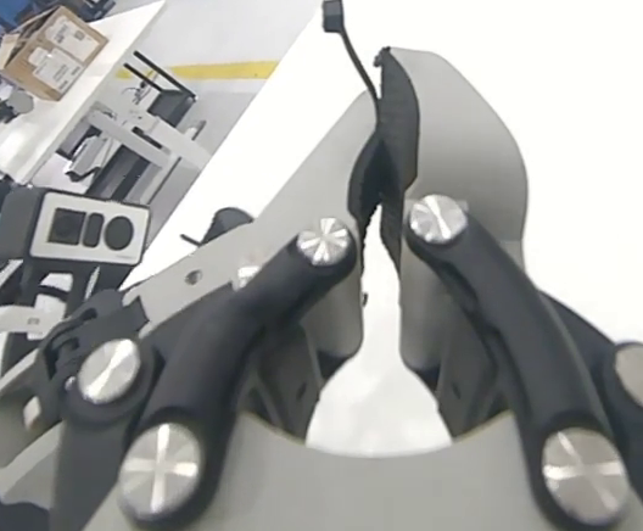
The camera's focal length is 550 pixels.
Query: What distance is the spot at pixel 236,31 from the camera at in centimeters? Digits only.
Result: 248.5
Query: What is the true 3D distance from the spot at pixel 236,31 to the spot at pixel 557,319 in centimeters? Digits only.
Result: 269.1
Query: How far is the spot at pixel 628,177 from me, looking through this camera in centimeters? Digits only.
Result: 29.0
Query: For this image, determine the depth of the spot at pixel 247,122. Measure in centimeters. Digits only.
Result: 66.4
